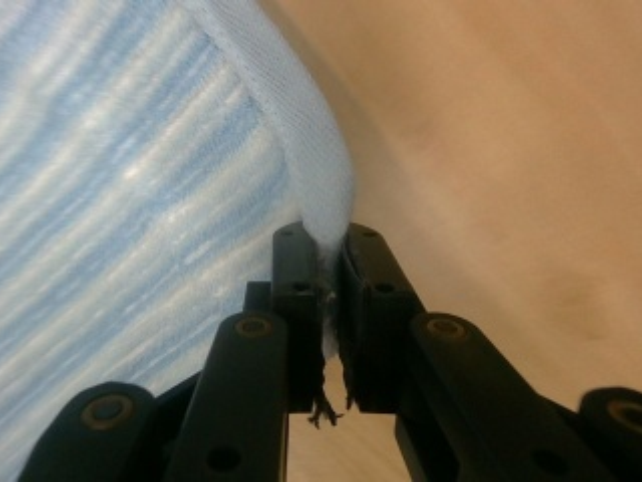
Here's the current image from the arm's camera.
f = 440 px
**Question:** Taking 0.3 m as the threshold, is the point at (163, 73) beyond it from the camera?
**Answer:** No.

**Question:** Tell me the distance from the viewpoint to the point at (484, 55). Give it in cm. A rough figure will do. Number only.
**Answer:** 19

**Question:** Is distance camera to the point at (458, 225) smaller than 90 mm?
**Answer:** No.

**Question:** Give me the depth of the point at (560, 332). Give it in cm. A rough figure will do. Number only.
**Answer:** 21

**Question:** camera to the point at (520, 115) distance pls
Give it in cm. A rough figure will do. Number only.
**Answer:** 19

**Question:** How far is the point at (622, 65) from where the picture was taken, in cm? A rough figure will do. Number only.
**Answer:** 20

